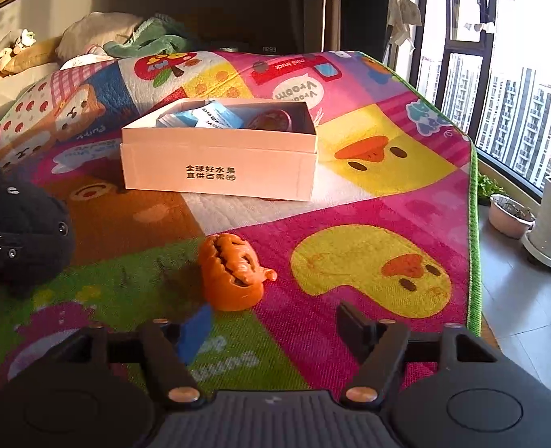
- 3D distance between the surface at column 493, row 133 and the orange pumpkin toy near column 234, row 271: 282 cm
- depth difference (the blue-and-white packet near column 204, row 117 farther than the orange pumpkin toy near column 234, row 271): 18 cm
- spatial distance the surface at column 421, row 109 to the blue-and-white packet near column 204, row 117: 41 cm
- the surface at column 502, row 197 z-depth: 155 cm
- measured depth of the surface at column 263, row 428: 4 cm
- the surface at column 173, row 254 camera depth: 22 cm
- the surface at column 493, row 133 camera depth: 205 cm
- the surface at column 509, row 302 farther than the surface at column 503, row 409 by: 95 cm
